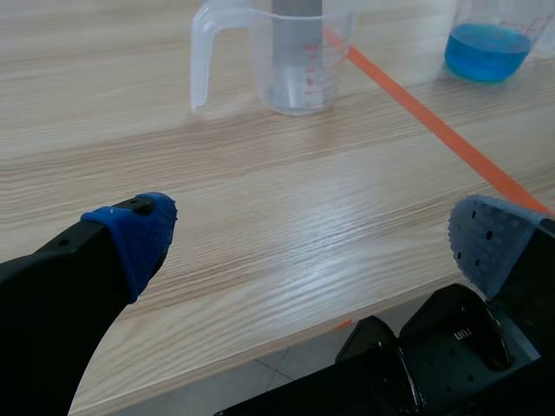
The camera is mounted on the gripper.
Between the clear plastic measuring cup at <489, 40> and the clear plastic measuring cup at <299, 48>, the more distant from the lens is the clear plastic measuring cup at <489, 40>.
